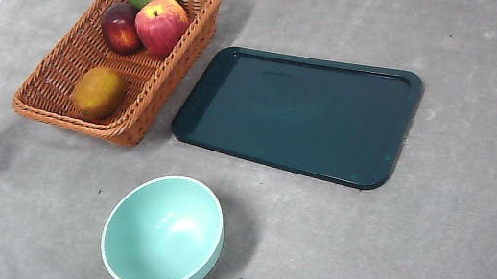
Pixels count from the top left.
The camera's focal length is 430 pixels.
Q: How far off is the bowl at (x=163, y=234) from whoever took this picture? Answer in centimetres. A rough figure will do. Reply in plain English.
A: It's 46 centimetres away.
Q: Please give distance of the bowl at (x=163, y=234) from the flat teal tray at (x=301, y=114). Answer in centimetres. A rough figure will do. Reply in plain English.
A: About 21 centimetres apart.
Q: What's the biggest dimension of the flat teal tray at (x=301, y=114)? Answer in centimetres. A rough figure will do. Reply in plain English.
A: Somewhere around 27 centimetres.
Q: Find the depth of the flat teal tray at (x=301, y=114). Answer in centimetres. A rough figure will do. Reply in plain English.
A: Its depth is about 51 centimetres.
